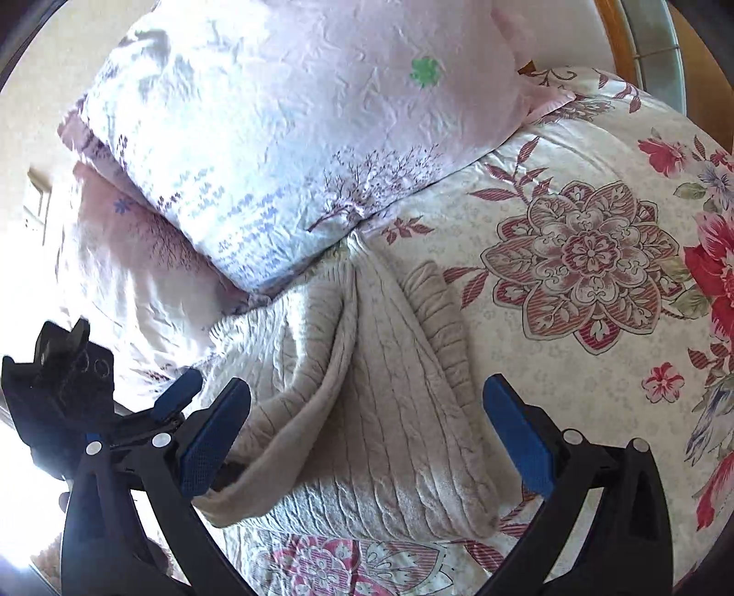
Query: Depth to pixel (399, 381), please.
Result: 6.1 in.
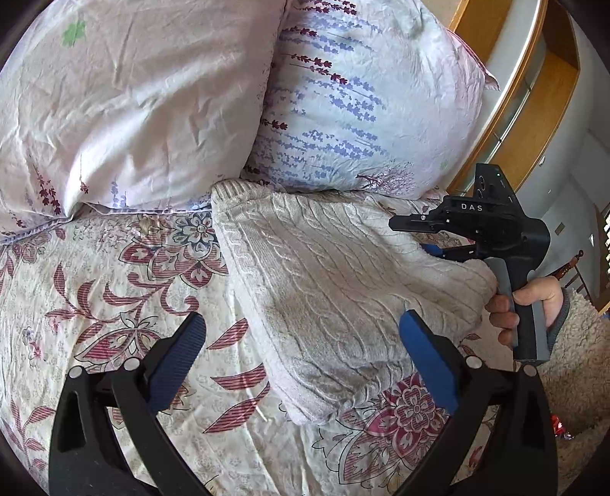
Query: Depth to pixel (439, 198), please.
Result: 20.2 in.
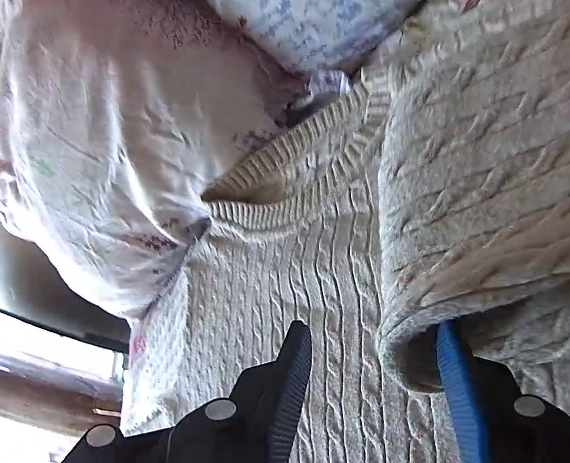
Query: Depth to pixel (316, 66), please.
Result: 11.3 in.
